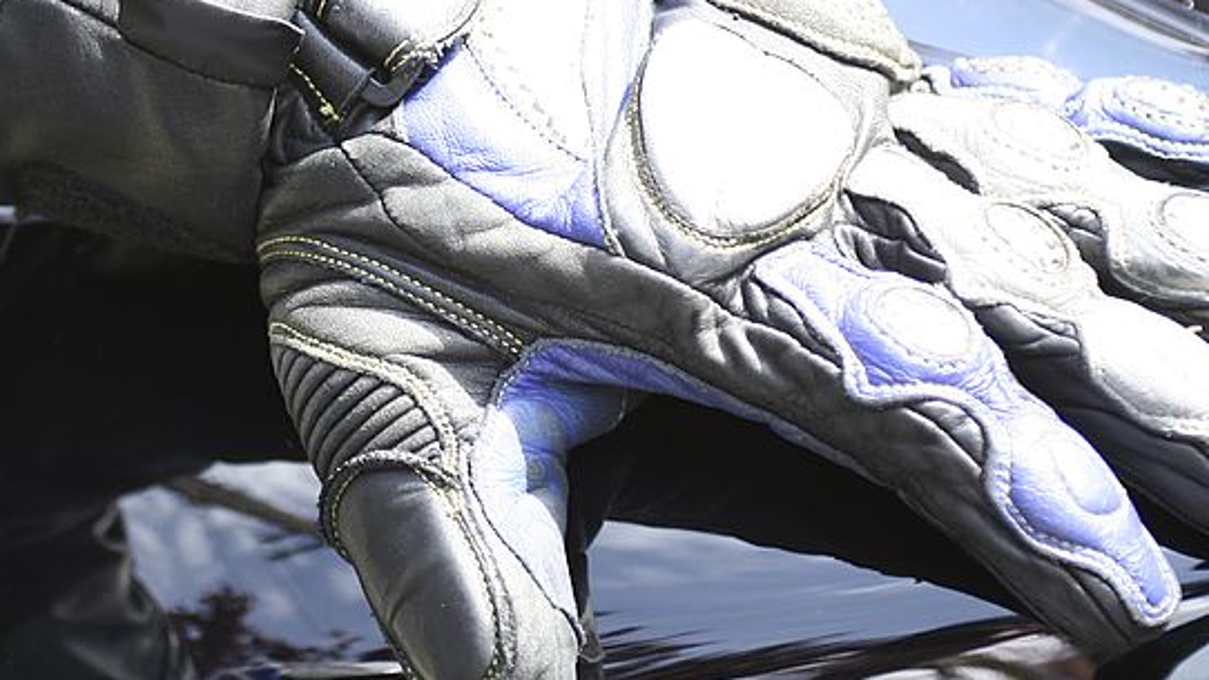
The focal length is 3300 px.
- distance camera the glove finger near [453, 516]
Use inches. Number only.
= 23.7
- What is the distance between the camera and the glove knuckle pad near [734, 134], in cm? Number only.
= 62.5
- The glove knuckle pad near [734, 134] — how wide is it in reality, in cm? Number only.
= 4.2
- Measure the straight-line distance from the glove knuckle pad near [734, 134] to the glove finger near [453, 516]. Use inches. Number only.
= 3.6
